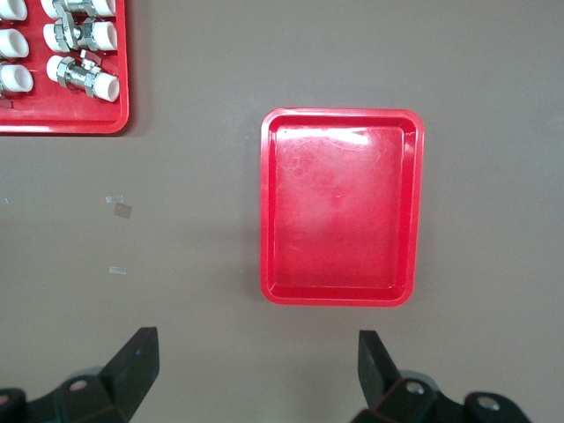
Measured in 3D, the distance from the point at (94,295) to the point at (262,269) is 0.325 meters.
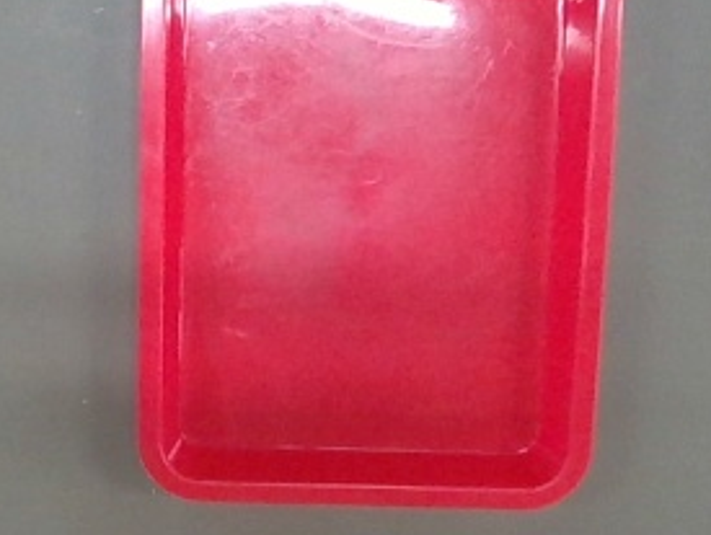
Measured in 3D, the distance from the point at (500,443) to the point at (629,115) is 0.209 meters.
